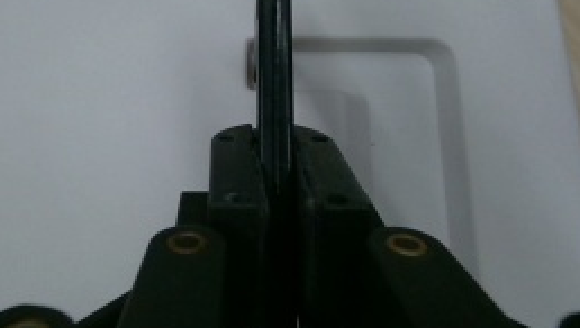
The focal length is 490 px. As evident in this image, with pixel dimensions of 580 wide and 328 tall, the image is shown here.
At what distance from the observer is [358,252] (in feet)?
0.256

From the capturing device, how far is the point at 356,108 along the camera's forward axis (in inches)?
5.71

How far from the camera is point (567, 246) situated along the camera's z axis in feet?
0.453

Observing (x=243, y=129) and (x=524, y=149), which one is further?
(x=524, y=149)

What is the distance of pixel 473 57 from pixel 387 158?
3.8cm

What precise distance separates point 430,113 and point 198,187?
70mm

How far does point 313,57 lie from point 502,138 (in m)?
0.056

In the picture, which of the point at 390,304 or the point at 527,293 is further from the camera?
the point at 527,293

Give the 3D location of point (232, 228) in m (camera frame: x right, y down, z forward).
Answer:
(-0.009, 0.010, 0.076)

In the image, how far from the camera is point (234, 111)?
136 mm

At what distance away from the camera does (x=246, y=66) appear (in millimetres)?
138

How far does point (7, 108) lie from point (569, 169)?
0.511 ft

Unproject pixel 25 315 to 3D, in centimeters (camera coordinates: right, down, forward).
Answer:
(-3.3, 1.9, 5.8)

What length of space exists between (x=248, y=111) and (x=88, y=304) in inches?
2.63

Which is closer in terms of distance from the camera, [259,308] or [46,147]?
[259,308]

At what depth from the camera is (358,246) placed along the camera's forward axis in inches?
3.07

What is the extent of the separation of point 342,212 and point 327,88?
0.075 meters

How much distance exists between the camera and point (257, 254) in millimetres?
78

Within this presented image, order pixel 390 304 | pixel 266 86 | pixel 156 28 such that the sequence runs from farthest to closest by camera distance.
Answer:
pixel 156 28, pixel 266 86, pixel 390 304

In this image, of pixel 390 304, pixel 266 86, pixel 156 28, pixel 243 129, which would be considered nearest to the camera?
pixel 390 304

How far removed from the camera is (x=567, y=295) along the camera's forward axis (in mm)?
136

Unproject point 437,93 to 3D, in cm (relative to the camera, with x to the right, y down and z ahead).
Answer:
(4.2, -2.1, 14.8)

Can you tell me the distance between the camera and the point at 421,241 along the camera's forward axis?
7.6 cm
